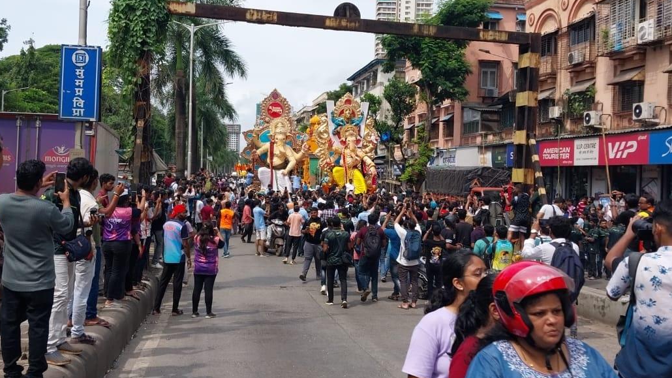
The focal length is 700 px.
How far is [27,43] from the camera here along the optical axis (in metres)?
48.7

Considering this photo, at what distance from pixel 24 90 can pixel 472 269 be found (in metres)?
49.5

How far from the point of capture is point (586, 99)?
1084 inches

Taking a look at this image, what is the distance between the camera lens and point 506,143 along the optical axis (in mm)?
35416

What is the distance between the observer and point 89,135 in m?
11.6

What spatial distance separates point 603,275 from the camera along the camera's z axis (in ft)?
50.4

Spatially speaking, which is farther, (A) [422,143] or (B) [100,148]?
(A) [422,143]

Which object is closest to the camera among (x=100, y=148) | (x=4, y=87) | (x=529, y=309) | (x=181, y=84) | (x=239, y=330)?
(x=529, y=309)

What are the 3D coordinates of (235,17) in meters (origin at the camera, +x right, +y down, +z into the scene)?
(-1.98, -3.36, 13.53)

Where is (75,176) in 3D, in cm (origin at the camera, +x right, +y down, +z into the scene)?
(-232, -11, 611)

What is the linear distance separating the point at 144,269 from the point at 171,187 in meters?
9.50

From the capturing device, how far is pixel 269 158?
33.2 m

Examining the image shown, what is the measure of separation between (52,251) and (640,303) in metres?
3.93

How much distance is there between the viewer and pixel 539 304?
96.8 inches

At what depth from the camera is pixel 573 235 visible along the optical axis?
40.5ft

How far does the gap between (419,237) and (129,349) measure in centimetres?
545

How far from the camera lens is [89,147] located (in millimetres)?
12355

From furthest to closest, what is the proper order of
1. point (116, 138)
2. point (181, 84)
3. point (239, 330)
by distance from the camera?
point (181, 84)
point (116, 138)
point (239, 330)

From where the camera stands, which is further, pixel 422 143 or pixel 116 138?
pixel 422 143

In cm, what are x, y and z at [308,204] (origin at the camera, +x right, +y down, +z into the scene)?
(-72, 39, 1834)

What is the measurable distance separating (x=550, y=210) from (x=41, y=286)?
355 inches

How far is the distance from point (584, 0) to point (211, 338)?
79.0 feet

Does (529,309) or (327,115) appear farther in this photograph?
(327,115)
